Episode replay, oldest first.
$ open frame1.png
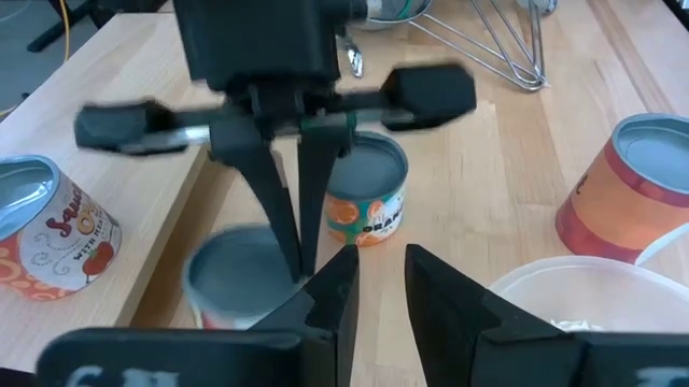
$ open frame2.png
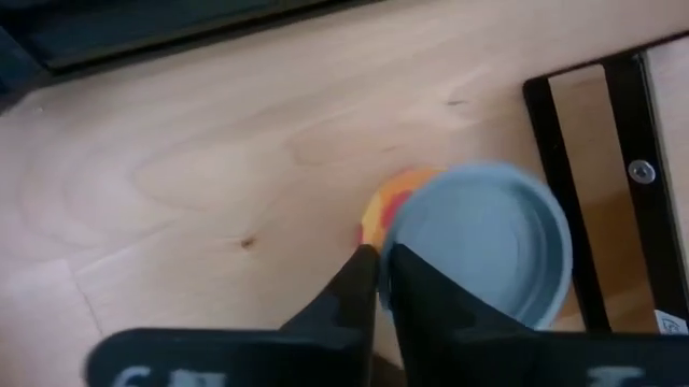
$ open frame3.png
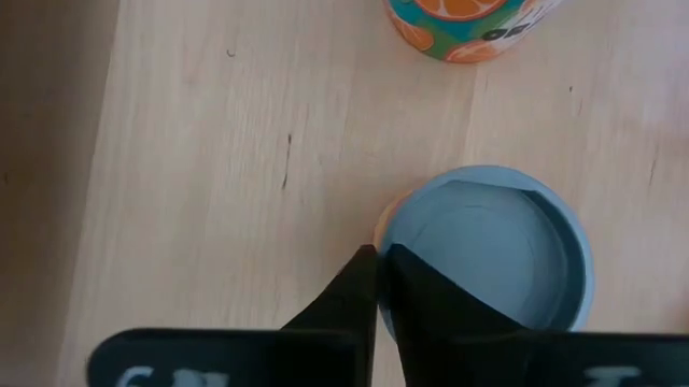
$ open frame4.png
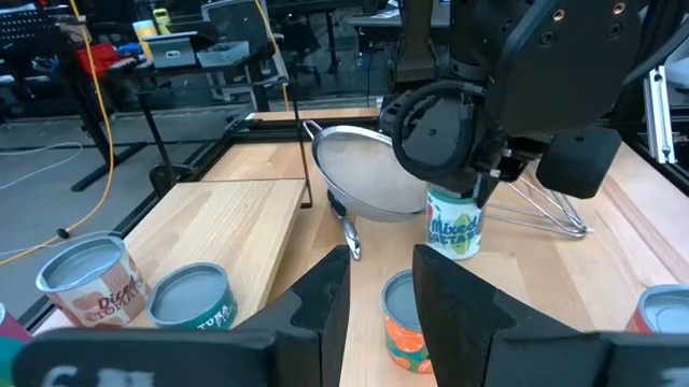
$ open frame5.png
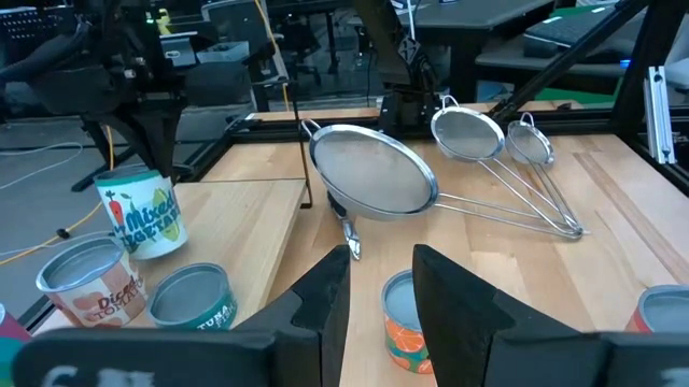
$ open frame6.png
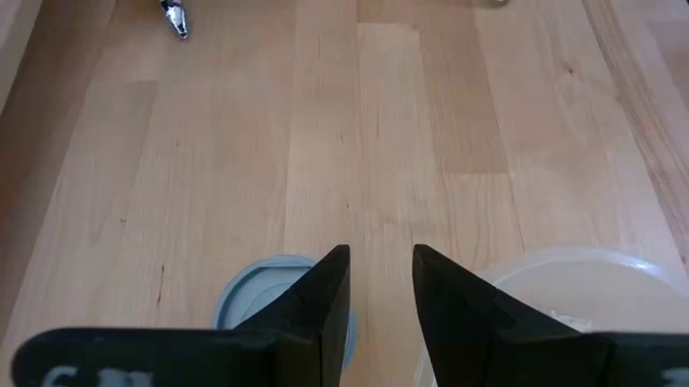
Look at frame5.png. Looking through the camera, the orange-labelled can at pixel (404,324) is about 27.0 cm away.
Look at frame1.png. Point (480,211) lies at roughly 27.8 cm from the camera.
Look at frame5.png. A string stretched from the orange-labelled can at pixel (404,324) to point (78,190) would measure 278.8 cm.
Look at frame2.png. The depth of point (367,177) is 12.4 cm.
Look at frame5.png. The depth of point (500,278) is 36.2 cm.
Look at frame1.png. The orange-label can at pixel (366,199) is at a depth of 22.1 cm.
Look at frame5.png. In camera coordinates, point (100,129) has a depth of 245.8 cm.
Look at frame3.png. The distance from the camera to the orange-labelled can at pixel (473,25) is 10.7 cm.
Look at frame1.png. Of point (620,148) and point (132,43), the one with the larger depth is point (132,43).
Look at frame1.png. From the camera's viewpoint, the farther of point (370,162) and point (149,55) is point (149,55).
